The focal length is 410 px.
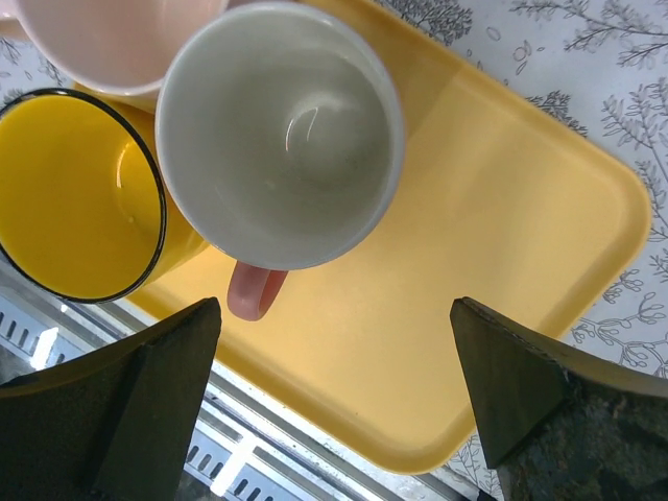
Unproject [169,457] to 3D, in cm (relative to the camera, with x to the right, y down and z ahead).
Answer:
(-4.3, 5.2, 10.5)

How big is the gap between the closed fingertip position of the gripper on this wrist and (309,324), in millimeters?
109

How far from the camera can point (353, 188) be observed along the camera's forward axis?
0.21 m

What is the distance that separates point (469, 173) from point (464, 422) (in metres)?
0.15

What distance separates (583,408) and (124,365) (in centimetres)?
8.8

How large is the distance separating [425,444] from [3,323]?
1.036 feet

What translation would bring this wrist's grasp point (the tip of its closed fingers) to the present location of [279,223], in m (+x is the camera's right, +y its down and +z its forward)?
(-0.023, -0.031, 0.014)

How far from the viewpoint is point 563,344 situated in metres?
0.09

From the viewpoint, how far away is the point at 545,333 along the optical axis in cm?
22.6

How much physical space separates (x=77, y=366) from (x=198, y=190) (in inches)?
3.04

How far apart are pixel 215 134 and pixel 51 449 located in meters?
0.12

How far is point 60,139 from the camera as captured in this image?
0.19m

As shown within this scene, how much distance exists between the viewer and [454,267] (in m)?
0.23

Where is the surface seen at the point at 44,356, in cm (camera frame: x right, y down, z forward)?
(-21.9, 7.6, 30.2)

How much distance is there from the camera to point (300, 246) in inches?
5.69

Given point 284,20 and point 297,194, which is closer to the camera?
point 284,20

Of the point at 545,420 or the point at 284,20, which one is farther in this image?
the point at 284,20

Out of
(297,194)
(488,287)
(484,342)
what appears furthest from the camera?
(488,287)

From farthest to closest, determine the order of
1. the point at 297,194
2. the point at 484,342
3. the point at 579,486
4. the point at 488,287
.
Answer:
1. the point at 488,287
2. the point at 297,194
3. the point at 484,342
4. the point at 579,486

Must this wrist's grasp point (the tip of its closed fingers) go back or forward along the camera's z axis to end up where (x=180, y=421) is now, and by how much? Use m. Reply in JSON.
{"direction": "back", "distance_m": 0.038}

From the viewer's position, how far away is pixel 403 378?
0.25 metres

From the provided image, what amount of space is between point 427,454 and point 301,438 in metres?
0.09

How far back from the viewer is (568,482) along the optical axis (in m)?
0.08

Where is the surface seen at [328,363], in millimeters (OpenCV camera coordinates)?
(-6, 69, 259)

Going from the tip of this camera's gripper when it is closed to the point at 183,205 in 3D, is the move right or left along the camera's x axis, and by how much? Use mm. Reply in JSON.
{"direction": "left", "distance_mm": 52}

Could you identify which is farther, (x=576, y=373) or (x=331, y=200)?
(x=331, y=200)

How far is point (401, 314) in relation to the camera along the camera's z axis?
9.51 inches
